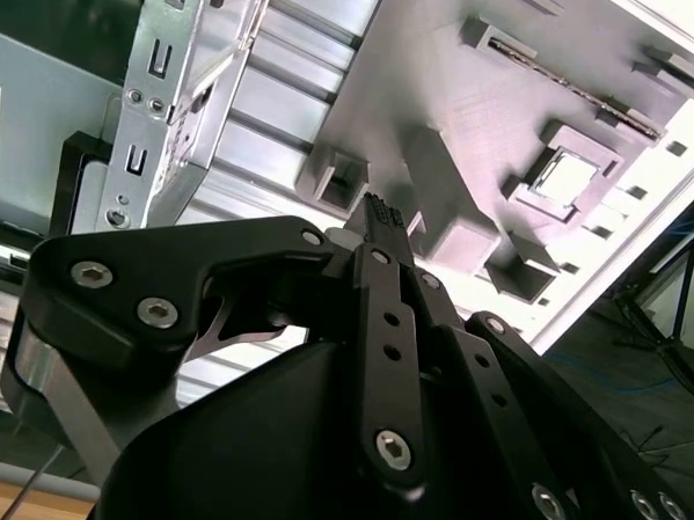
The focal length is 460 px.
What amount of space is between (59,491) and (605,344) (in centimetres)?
162.2

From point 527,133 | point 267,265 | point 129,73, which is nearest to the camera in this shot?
point 267,265

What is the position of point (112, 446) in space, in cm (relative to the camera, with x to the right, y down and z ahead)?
(-3.4, 2.7, 6.6)

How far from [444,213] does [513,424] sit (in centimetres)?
15.1

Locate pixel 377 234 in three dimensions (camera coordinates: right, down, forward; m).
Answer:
(0.009, -0.008, 0.144)

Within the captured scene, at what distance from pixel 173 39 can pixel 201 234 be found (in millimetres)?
78

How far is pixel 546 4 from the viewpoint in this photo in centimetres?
26.2

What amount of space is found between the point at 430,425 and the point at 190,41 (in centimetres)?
13.0

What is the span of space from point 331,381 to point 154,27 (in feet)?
0.399

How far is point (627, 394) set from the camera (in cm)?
174.5

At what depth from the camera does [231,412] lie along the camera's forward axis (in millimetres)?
67

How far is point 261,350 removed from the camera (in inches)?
17.83

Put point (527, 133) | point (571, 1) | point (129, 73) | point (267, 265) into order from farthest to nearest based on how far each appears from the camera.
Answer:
1. point (527, 133)
2. point (571, 1)
3. point (129, 73)
4. point (267, 265)

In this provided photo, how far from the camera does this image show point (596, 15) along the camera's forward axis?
0.285m

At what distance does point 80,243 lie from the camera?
8.0cm

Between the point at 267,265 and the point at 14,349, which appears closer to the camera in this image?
the point at 14,349

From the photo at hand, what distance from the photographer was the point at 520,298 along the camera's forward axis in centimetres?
36.3

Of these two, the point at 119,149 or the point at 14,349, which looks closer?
the point at 14,349

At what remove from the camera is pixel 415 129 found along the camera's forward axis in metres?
0.326

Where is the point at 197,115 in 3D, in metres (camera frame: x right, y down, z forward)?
(-0.095, -0.092, 0.287)

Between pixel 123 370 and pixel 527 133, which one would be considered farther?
pixel 527 133

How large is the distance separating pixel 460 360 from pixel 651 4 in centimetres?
30.9

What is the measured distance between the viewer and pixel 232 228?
10.6cm
